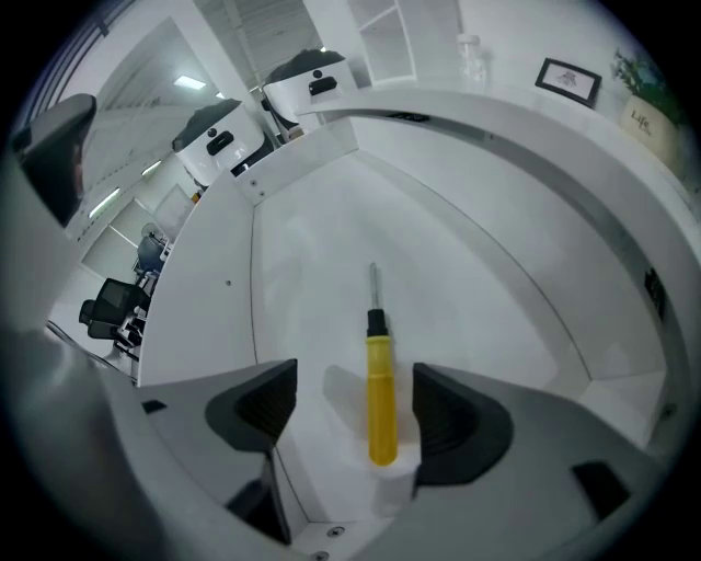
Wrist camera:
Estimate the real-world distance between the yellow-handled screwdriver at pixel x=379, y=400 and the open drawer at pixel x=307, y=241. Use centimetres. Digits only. 20
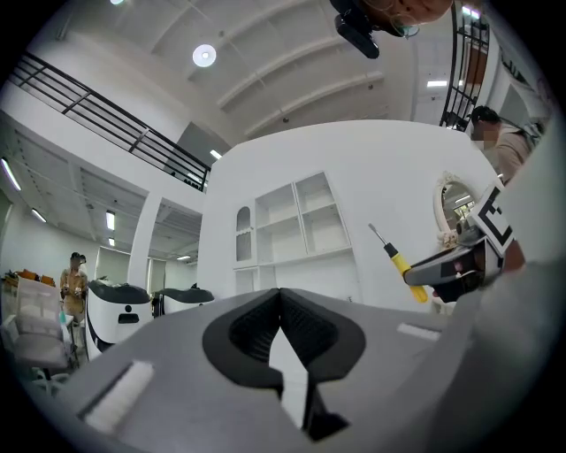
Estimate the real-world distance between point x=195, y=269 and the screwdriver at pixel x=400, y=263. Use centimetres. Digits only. 743
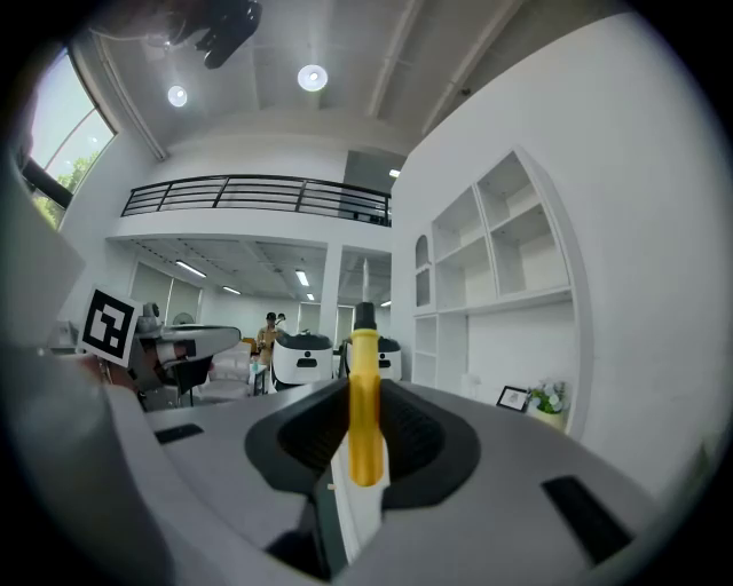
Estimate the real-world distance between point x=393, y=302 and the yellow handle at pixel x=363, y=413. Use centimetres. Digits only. 232
